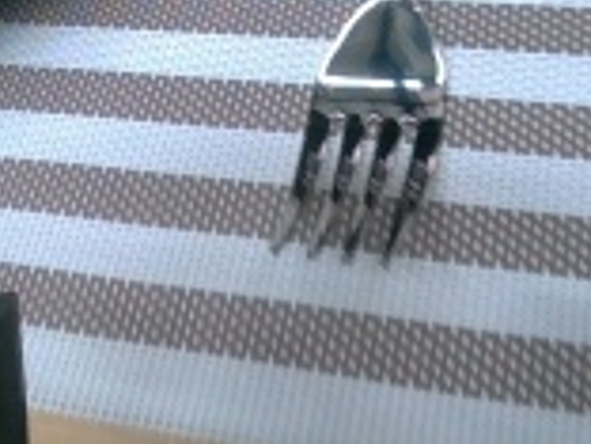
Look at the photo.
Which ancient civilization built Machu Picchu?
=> Machu Picchu was built by the Inca civilization.
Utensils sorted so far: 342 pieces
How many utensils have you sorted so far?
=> I have sorted 342 pieces so far.
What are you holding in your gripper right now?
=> I don't see anything held in my gripper.
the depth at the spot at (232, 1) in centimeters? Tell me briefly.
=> About 17.5 cm from the camera.
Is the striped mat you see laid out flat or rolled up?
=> It is laid out flat.
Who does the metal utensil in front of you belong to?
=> Can't tell from the photo.
